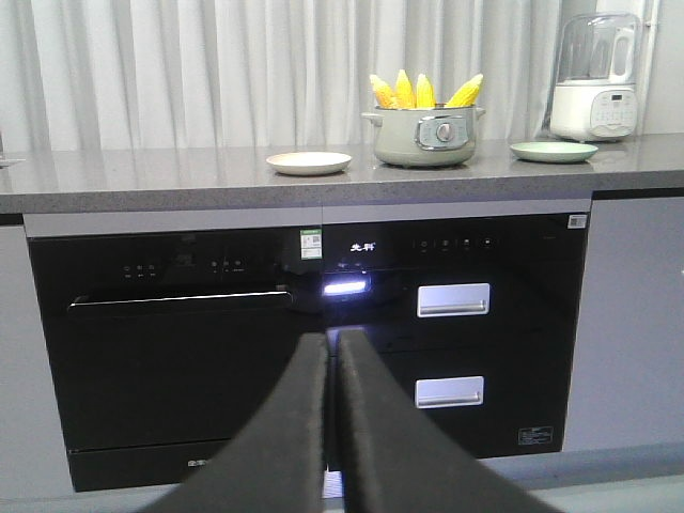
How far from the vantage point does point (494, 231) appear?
3.760ft

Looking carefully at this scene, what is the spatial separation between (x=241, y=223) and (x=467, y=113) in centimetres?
59.2

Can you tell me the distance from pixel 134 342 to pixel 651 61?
1.714m

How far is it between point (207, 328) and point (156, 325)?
10.4 centimetres

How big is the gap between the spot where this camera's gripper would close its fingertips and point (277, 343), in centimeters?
106.1

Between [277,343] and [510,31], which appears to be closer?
[277,343]

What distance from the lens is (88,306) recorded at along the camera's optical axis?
1.073 metres

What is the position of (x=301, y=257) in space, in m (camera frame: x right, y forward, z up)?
(-0.058, 1.121, -0.050)

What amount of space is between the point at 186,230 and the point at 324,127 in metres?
0.793

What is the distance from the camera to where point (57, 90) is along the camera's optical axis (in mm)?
1580

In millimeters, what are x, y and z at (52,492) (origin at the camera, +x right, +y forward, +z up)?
(-625, 1202, -585)

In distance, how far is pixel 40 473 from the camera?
118.3cm

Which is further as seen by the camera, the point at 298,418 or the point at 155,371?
the point at 155,371

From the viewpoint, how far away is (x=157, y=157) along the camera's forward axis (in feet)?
4.794

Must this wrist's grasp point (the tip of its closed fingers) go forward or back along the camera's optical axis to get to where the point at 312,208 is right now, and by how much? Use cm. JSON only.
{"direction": "forward", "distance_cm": 96.8}

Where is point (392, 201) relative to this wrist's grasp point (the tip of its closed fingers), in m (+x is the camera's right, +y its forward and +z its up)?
(0.132, 0.982, 0.097)

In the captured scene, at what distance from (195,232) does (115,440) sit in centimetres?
51.3

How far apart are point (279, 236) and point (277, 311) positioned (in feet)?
0.540

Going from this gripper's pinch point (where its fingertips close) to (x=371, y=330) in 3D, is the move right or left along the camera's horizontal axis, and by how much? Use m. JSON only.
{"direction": "right", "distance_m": 0.093}

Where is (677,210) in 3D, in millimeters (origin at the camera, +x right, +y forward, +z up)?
(757, 1160, 51)

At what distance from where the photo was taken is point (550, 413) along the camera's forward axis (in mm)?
1300

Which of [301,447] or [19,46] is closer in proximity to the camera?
[301,447]

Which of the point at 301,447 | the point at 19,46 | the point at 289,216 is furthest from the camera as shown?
the point at 19,46

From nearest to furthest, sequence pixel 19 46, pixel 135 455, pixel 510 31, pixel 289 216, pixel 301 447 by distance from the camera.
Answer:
1. pixel 301 447
2. pixel 289 216
3. pixel 135 455
4. pixel 19 46
5. pixel 510 31

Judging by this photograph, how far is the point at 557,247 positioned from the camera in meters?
1.181

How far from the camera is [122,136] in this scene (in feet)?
5.340

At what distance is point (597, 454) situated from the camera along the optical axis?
134.6cm
